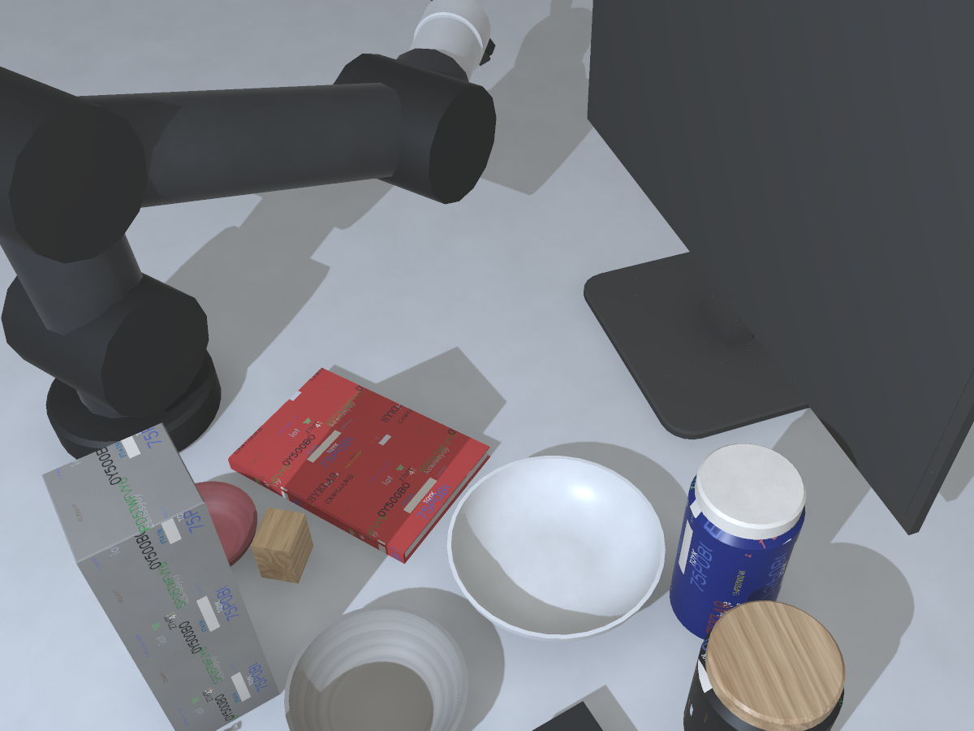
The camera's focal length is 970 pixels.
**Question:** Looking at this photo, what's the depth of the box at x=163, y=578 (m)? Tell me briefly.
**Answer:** Estimated at 0.529 m.

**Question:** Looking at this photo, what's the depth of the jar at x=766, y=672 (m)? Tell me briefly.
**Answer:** Estimated at 0.560 m.

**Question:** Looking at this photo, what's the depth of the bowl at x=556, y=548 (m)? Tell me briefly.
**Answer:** Estimated at 0.739 m.

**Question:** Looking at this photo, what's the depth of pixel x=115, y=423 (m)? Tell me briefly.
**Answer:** Estimated at 0.800 m.

